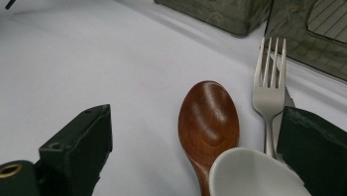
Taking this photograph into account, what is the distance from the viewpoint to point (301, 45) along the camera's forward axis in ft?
0.59

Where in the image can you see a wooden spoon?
(210, 116)

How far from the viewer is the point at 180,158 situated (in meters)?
0.14

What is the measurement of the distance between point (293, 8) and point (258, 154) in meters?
0.13

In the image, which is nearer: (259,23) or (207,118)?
(207,118)

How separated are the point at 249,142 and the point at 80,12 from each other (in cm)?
28.4

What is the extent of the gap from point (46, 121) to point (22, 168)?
136 mm

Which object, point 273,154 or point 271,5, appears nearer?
point 273,154

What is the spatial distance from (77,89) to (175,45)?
10.6cm

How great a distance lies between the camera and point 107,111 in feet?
0.27

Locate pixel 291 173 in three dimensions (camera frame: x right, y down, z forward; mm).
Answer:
(61, 39, 109)

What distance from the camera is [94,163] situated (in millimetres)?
72

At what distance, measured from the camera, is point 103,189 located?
13.4 centimetres

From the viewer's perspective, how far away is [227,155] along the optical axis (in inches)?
4.17

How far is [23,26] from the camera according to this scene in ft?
0.95

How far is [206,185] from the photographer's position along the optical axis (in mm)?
117

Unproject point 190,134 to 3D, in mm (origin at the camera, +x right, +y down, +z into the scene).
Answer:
(11, 24, 142)

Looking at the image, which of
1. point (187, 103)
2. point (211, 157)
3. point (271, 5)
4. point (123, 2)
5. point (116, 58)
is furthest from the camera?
point (123, 2)
